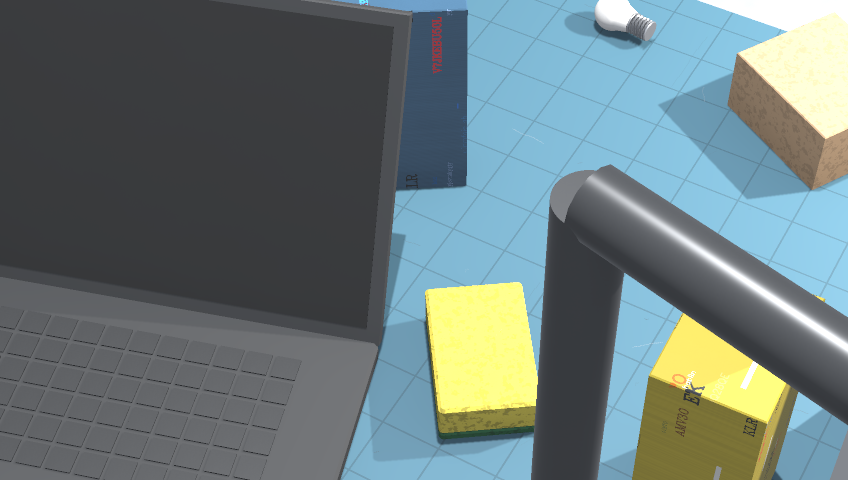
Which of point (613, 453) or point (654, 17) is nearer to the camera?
point (613, 453)

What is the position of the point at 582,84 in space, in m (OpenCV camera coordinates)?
(0.120, -0.117, 1.158)

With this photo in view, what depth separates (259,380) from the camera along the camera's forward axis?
0.970 metres

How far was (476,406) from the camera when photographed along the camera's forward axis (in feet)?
3.058

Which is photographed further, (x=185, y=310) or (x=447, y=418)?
(x=185, y=310)

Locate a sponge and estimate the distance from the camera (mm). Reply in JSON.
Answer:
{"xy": [481, 360], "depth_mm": 954}

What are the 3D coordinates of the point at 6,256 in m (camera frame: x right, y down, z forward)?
(-0.278, 0.011, 1.023)

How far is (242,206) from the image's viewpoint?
0.975m

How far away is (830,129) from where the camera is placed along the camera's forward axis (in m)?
1.049

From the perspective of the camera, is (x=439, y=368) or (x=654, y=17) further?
(x=654, y=17)

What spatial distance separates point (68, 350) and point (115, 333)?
32mm

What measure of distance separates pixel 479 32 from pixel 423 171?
171 millimetres

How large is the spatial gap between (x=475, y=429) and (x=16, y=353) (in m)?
0.300

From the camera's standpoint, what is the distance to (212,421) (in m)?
0.952

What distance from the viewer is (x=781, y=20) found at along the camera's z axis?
2134mm

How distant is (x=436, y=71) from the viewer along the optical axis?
1007mm

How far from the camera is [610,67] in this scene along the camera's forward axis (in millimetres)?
1170

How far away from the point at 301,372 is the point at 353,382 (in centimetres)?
3.4
